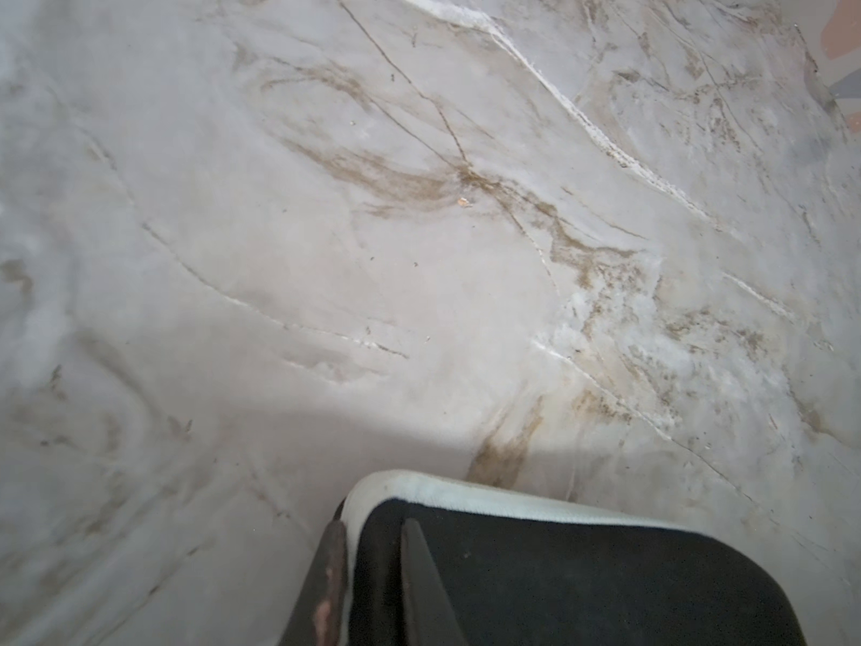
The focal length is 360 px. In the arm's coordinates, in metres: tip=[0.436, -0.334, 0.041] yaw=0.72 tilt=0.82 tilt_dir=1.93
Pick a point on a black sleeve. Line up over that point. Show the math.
Black sleeve: pixel (567, 582)
Where the gripper would land: (379, 540)
Error right in the image ≈ 0.075 m
Error up in the image ≈ -0.021 m
Image right, in the arm's axes = (cos(yaw), sin(yaw)) = (cos(0.72), sin(0.72)) = (0.752, 0.659)
Image up, in the arm's axes = (-sin(yaw), cos(yaw)) = (-0.659, 0.752)
Move = error right × image right + error up × image up = 0.075 × (0.752, 0.659) + (-0.021) × (-0.659, 0.752) = (0.070, 0.034) m
New position = tip + move = (0.436, -0.334) + (0.070, 0.034) = (0.506, -0.300) m
Distance to move = √(0.070² + 0.034²) = 0.078 m
Already lined up (within 0.02 m)? 0.078 ≥ 0.02, so no
